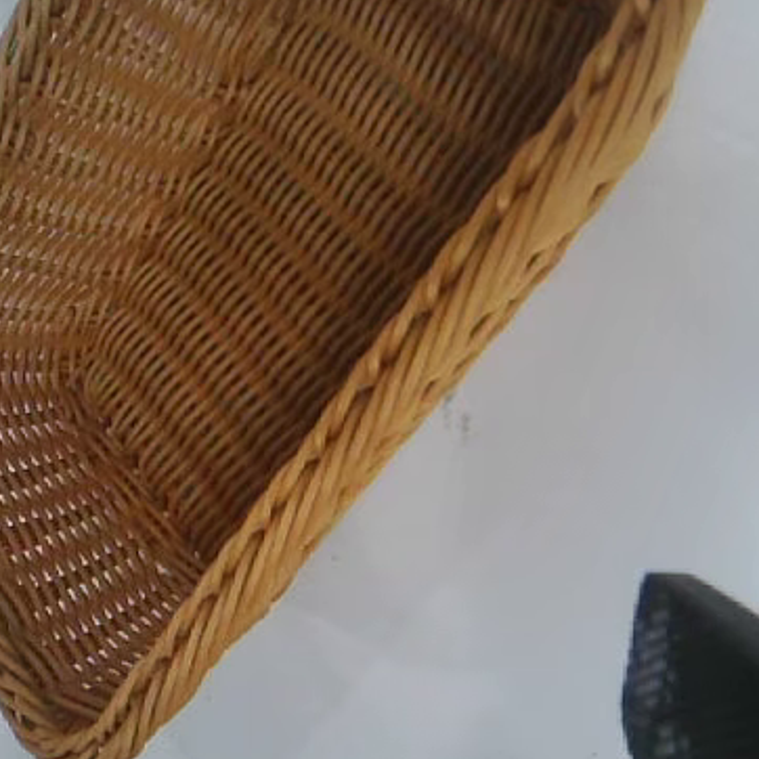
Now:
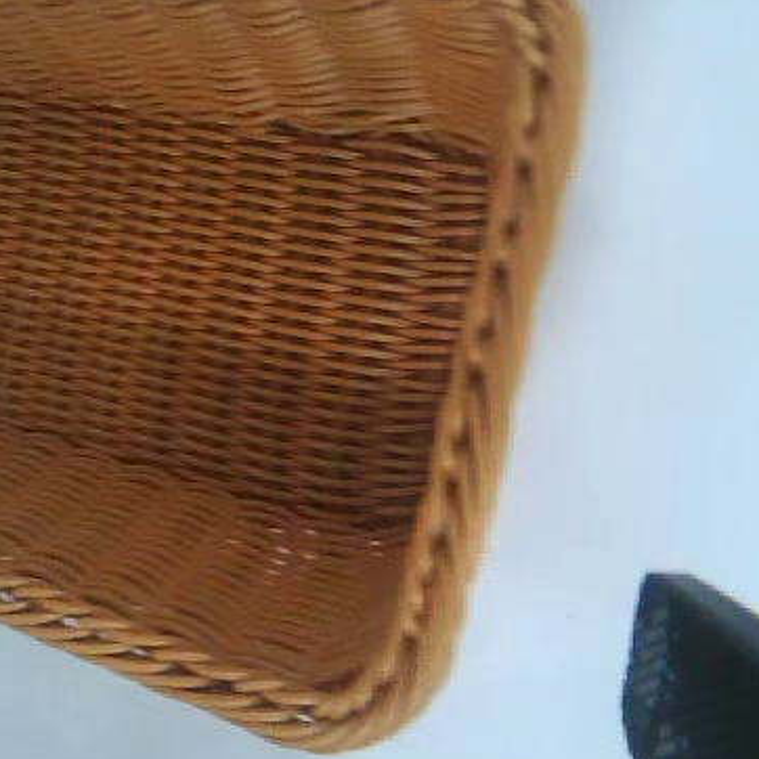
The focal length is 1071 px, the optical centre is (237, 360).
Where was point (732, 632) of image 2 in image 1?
on the gripper
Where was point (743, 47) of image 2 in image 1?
out of view
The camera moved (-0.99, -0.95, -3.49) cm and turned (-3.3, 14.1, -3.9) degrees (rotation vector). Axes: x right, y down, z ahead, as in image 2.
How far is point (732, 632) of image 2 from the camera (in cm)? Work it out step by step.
In image 1: it moves with the camera, so can't triangulate
Depth by eye ~ 10.3 cm
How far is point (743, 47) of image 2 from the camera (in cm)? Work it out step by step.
In image 1: out of view, so can't triangulate
Depth by eye ~ 29.6 cm
